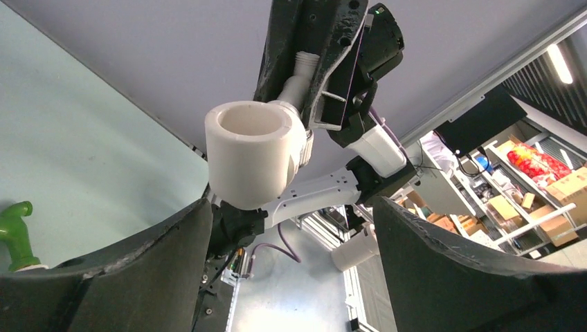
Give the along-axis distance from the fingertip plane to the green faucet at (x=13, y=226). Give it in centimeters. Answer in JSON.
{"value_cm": 8.8}
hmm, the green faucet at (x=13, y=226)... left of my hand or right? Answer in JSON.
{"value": "left"}
